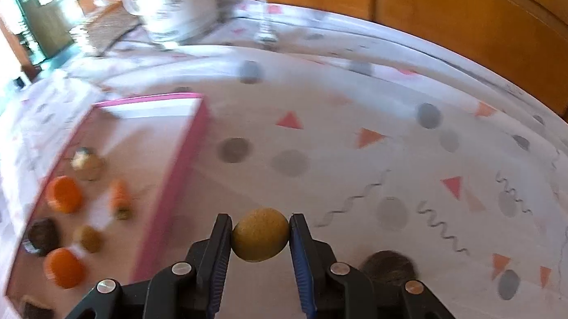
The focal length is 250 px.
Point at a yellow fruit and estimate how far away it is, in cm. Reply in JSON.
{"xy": [261, 232], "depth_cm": 10.4}
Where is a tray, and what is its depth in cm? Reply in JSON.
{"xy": [147, 138], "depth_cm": 26.6}
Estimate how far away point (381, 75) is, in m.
0.249
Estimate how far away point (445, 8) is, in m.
0.233
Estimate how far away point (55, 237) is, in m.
0.188
